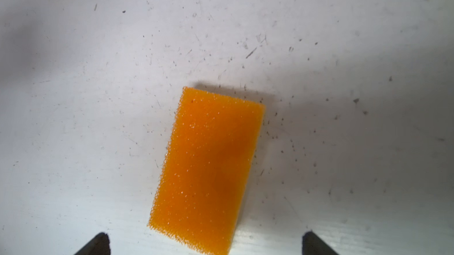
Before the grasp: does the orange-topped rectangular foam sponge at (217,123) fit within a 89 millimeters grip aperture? Yes
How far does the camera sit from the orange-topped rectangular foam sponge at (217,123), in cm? It's roughly 15 centimeters from the lens.
